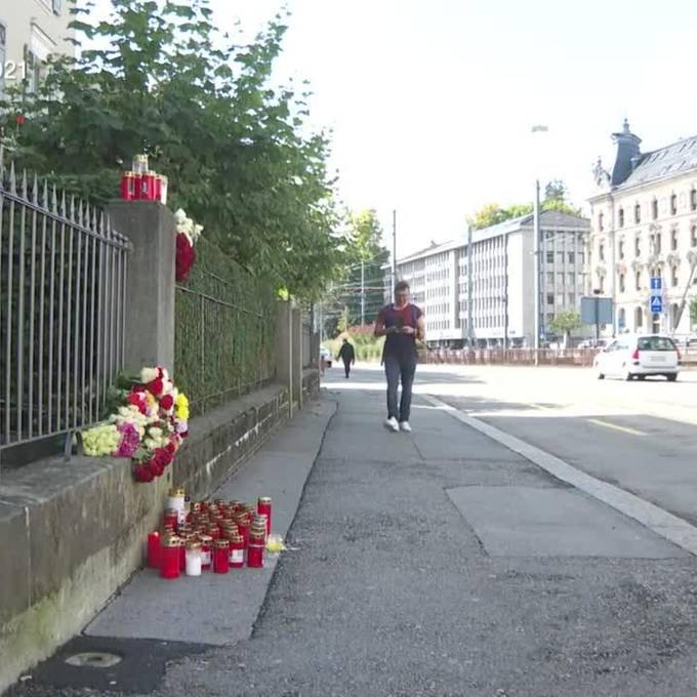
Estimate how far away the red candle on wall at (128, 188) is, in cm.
543.0
